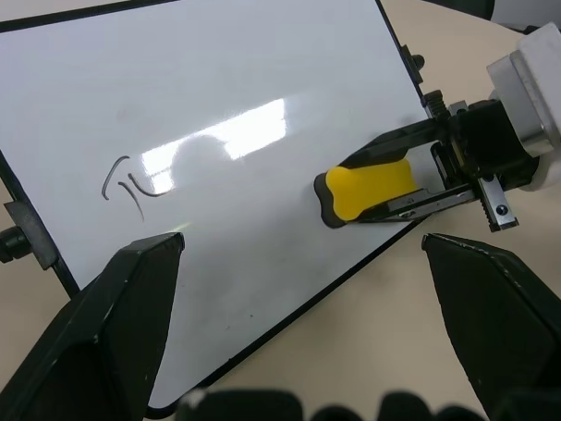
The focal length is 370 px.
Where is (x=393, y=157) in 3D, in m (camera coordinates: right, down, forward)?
(0.069, -0.032, 0.224)

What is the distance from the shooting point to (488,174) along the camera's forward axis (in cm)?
19.5

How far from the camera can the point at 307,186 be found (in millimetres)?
228

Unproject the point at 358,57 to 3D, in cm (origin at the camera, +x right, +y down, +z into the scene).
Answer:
(5.5, -10.9, 26.1)

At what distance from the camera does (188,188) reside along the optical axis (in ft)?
0.62

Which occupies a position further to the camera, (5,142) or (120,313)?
(5,142)

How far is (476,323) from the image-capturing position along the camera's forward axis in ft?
0.26

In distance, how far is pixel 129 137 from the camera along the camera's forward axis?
0.586ft

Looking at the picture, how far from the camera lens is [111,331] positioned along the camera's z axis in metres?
0.06

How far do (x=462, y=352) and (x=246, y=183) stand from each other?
0.15 m

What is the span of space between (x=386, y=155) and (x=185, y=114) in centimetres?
11.9

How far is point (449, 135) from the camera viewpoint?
8.14 inches

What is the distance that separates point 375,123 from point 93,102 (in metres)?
0.18

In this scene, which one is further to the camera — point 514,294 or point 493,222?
point 493,222

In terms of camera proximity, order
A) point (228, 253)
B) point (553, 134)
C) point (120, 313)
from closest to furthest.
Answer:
point (120, 313), point (553, 134), point (228, 253)

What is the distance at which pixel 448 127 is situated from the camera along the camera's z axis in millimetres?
206

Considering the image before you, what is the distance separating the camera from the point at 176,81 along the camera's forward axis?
194mm

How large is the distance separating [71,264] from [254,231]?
92 mm

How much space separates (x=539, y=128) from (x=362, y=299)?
0.13 metres

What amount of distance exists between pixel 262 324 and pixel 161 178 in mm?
96

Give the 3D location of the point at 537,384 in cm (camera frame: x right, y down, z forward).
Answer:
(4.4, 3.0, 6.2)

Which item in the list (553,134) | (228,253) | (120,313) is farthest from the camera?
(228,253)
